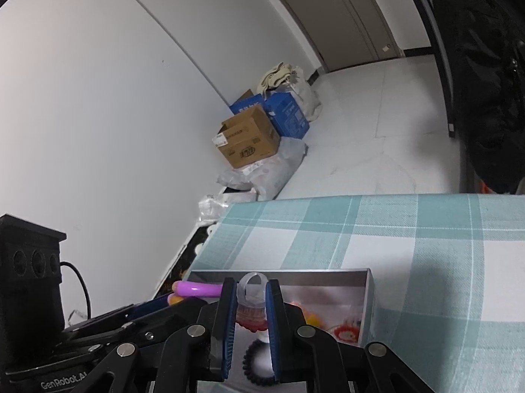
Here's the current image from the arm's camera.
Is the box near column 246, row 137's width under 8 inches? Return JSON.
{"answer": false}

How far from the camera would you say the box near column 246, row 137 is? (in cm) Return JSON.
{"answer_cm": 104}

